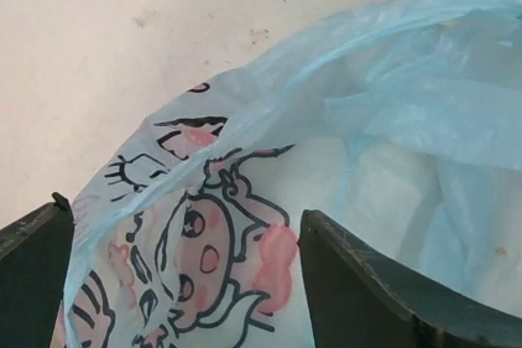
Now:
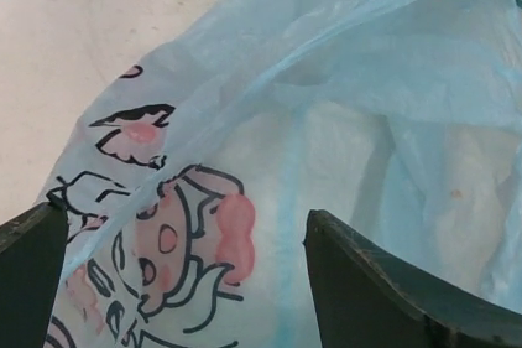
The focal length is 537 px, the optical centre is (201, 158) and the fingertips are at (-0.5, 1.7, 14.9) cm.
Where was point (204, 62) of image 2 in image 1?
[266, 89]
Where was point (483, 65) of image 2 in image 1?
out of view
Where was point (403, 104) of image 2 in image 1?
[450, 145]
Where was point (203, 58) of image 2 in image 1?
[266, 86]
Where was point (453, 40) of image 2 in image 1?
[504, 90]
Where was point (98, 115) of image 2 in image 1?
[163, 119]
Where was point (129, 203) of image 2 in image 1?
[175, 179]
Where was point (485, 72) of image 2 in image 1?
out of view
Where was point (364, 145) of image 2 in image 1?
[413, 194]
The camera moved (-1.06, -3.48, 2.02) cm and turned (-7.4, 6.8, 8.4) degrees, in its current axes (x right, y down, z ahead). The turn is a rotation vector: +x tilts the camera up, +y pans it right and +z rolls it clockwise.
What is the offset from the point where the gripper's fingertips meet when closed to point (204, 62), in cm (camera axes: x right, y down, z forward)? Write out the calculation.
Same point in image 1: (266, 89)
Lens distortion: small
Without the rotation = (266, 89) rotated by (7.4, -6.8, -8.4) degrees = (187, 13)
Parallax in y = 13 - 62 = -49 px
Pixels from centre = 13 - 158 = -145 px
Depth = (focal length * move down - pixels from centre * move ahead) / parallax = (537 * (-3.48) - (-145) * 2.02) / (-49) = (-1868.76 - (-292.9)) / (-49) = -1575.86 / (-49) = 32.2 cm
Right of the camera = (x - centre x) * depth / focal length = (204 - 201) * 32.2 / 537 = 0.2 cm
Down from the camera = (y - centre y) * depth / focal length = (62 - 158) * 32.2 / 537 = -5.8 cm
Offset = (right, down, depth) - fingertips = (0.2, -5.8, 32.2) - (-0.5, 1.7, 14.9) = (0.7, -7.5, 17.3) cm
Would the fingertips close on that exact spot? no
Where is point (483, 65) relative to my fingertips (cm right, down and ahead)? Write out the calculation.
Same point in image 1: out of view, so can't triangulate
Depth ≈ 27.4 cm
Right of the camera = (x - centre x) * depth / focal length = (483 - 201) * 27.4 / 537 = 14.4 cm
Down from the camera = (y - centre y) * depth / focal length = (65 - 158) * 27.4 / 537 = -4.7 cm
Offset = (right, down, depth) - fingertips = (14.4, -4.7, 27.4) - (-0.5, 1.7, 14.9) = (14.9, -6.4, 12.5) cm
Would the fingertips close on that exact spot? no
